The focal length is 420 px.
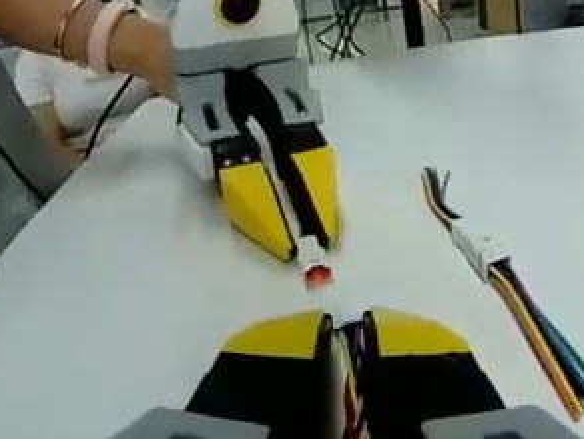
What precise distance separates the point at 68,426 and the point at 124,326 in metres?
0.055

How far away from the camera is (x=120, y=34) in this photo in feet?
0.921

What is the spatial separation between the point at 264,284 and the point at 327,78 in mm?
391

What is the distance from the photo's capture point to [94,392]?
0.442ft

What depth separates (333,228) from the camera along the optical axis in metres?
0.184

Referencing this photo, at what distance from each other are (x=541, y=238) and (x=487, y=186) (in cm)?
5.4

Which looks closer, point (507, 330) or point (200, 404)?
point (200, 404)

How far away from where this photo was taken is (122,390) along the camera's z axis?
0.136 m

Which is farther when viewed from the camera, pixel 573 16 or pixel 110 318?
pixel 573 16

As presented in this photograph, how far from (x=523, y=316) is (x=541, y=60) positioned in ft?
1.393

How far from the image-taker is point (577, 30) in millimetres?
556

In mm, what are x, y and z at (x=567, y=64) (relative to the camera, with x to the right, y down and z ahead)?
(318, -166, 384)

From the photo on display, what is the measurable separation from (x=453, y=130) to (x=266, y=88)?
0.464 ft

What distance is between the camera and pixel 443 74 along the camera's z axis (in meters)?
0.424

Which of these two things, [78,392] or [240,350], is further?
[78,392]

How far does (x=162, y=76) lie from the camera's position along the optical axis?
0.939 ft

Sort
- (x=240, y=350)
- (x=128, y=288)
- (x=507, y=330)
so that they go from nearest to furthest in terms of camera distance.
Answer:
(x=240, y=350), (x=507, y=330), (x=128, y=288)

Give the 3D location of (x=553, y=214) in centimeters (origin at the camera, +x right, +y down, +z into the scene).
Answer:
(12.2, 0.3, 17.2)

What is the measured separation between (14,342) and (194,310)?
9.2 cm

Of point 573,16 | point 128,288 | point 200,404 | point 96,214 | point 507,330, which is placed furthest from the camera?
point 573,16

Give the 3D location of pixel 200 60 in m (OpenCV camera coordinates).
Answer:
(-0.055, -0.090, 0.229)

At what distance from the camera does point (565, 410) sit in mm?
93

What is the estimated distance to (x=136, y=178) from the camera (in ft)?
1.033
